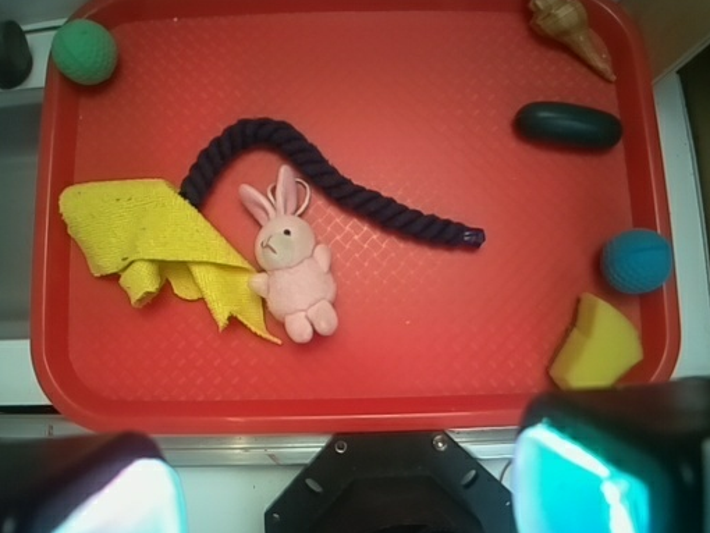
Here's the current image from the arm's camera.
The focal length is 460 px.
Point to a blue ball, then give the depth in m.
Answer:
(638, 260), 0.276 m
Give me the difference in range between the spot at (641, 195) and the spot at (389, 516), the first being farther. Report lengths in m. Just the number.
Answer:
0.106
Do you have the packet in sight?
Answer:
No
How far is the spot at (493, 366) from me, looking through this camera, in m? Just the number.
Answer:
0.298
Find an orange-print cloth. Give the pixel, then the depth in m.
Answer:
Not in frame
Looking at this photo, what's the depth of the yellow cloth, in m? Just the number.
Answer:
0.278
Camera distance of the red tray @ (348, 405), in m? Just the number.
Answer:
0.287
